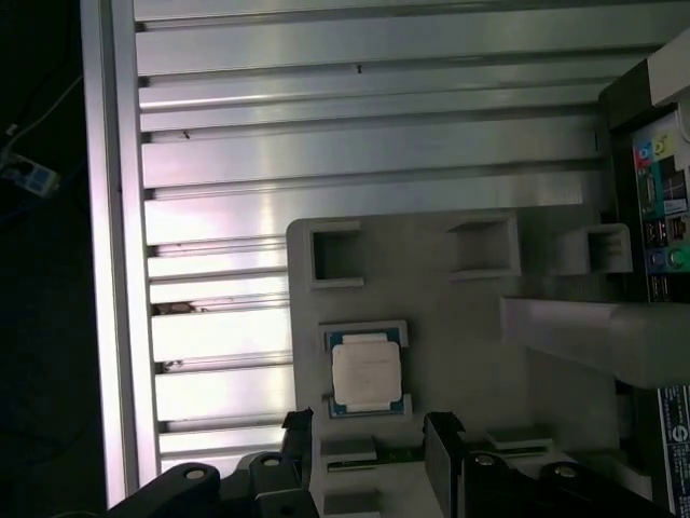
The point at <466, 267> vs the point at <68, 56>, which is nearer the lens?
The point at <466, 267>
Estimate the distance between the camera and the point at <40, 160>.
1100 millimetres
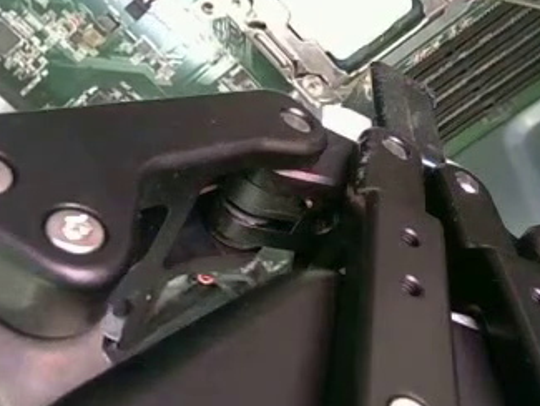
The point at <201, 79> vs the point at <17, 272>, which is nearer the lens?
The point at <17, 272>
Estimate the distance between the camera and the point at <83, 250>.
71 millimetres
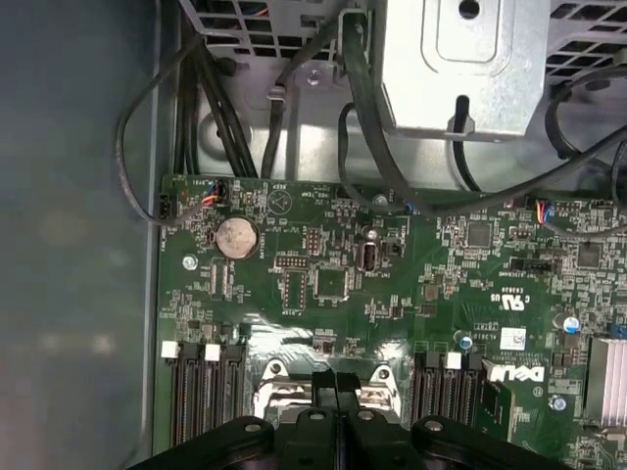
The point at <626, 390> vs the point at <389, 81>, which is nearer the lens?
The point at <389, 81>
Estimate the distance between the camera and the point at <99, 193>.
142 millimetres
